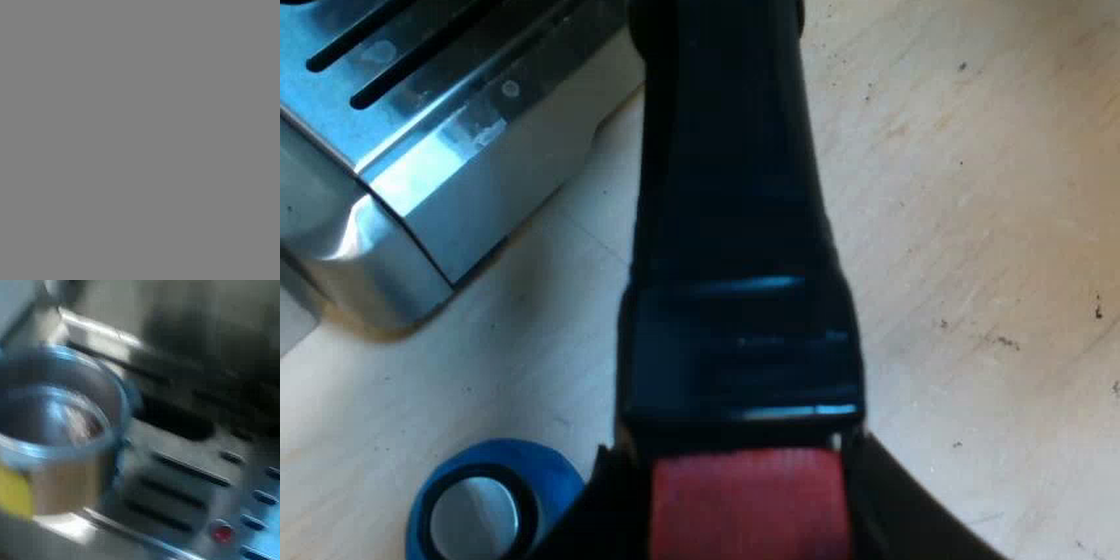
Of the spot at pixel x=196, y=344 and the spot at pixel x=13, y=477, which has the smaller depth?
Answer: The spot at pixel x=13, y=477
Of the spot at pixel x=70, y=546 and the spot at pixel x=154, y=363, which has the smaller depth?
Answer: The spot at pixel x=70, y=546
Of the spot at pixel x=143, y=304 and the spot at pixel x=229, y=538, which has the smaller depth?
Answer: The spot at pixel x=229, y=538
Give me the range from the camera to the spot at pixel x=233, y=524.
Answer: Approx. 35.1 cm
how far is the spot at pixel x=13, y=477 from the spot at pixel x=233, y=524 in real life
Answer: Approx. 14.4 cm
